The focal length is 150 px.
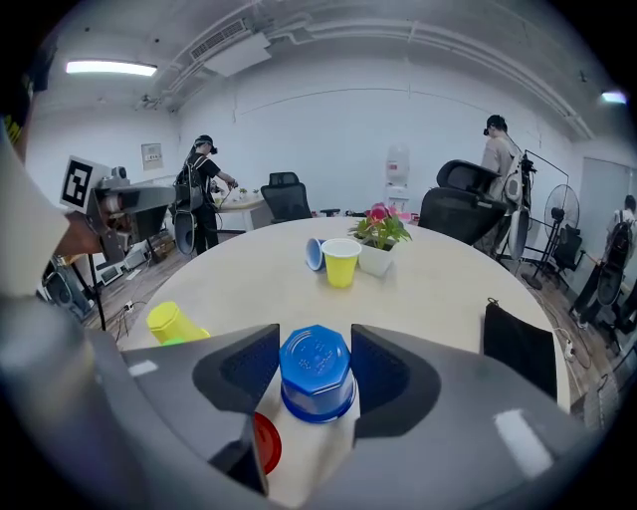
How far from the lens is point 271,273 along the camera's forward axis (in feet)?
1.114

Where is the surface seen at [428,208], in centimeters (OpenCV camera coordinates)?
(48.6, -18.9, 55.4)

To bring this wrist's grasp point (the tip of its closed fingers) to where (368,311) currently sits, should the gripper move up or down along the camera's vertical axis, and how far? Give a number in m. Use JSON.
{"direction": "down", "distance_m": 0.045}

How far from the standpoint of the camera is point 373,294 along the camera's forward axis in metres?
0.265

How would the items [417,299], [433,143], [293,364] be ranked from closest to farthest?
1. [293,364]
2. [417,299]
3. [433,143]

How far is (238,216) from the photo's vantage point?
2.641m

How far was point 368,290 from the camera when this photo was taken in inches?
10.83

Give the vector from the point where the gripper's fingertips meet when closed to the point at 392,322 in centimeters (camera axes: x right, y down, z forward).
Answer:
(12.4, 5.7, 10.0)

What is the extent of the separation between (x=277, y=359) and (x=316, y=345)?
0.104 feet

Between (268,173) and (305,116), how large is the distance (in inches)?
39.05

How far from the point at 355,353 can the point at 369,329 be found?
0.83 inches

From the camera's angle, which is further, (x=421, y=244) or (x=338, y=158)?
(x=338, y=158)

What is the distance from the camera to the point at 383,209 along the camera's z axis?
0.867 ft

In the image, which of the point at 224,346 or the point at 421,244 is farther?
the point at 421,244

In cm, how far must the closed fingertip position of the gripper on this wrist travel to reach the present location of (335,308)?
14.6

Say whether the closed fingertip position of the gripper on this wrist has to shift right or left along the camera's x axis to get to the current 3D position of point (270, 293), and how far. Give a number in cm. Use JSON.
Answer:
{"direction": "left", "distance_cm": 8.4}

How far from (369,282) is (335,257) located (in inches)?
4.18

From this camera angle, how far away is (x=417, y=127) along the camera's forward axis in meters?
1.324

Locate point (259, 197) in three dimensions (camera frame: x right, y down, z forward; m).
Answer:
(-0.711, -0.664, 1.713)

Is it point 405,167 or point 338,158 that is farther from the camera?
point 338,158

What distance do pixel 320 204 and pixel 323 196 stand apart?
4.86 inches

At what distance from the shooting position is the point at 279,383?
0.140 metres

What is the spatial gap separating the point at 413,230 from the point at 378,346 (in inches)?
25.00

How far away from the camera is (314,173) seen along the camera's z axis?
1939 mm

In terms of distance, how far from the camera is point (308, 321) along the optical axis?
22.0cm

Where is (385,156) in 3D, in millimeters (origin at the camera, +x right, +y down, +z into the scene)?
(863, -1197, 1609)

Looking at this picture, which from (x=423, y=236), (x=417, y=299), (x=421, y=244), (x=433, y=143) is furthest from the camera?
(x=433, y=143)
